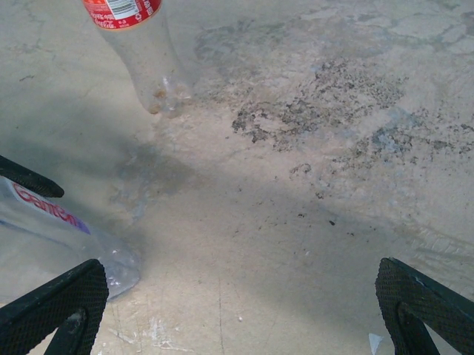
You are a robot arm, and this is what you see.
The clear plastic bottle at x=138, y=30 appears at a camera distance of 24.0 centimeters.
